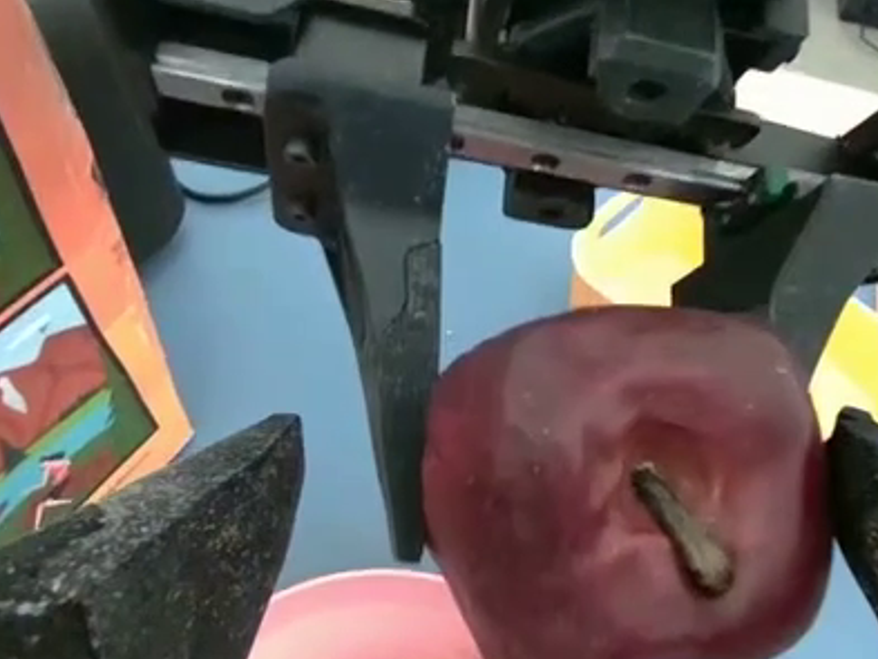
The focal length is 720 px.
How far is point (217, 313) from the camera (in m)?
0.42
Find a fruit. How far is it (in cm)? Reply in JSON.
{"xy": [628, 521], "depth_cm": 8.9}
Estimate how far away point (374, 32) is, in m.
0.12
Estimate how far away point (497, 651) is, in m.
0.10
